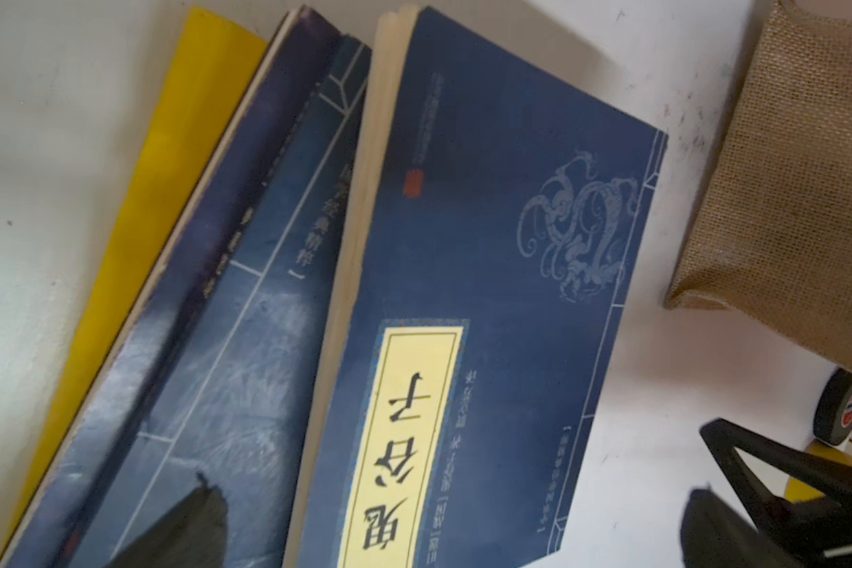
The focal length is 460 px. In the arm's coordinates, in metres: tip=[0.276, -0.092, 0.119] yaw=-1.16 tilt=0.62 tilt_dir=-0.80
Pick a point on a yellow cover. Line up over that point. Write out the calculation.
Yellow cover: pixel (220, 52)
Going straight down, the gripper lands at: (359, 397)
Gap right in the image ≈ -0.020 m
Gap up in the image ≈ 0.092 m
Image right, in the arm's axes = (cos(yaw), sin(yaw)) = (cos(-1.16), sin(-1.16)) = (0.399, -0.917)
Image up, in the arm's axes = (-sin(yaw), cos(yaw)) = (0.917, 0.399)
Move = gap right * image right + gap up * image up = -0.020 * (0.399, -0.917) + 0.092 * (0.917, 0.399) = (0.076, 0.055) m
Target = tip + move = (0.276, -0.092) + (0.076, 0.055) = (0.352, -0.037) m
Distance to move = sqrt(0.076^2 + 0.055^2) = 0.094 m
Lined up before the move (within 0.02 m)? 0.094 >= 0.02, so no
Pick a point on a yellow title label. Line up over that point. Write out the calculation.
Yellow title label: pixel (417, 353)
Going straight down, the gripper lands at: (359, 397)
Gap right in the image ≈ 0.020 m
Gap up in the image ≈ 0.008 m
Image right, in the arm's axes = (cos(yaw), sin(yaw)) = (cos(-1.16), sin(-1.16)) = (0.399, -0.917)
Image up, in the arm's axes = (-sin(yaw), cos(yaw)) = (0.917, 0.399)
Move = gap right * image right + gap up * image up = 0.020 * (0.399, -0.917) + 0.008 * (0.917, 0.399) = (0.015, -0.015) m
Target = tip + move = (0.276, -0.092) + (0.015, -0.015) = (0.291, -0.107) m
Distance to move = sqrt(0.015^2 + (-0.015)^2) = 0.021 m
Lined up before the move (within 0.02 m)? 0.021 >= 0.02, so no
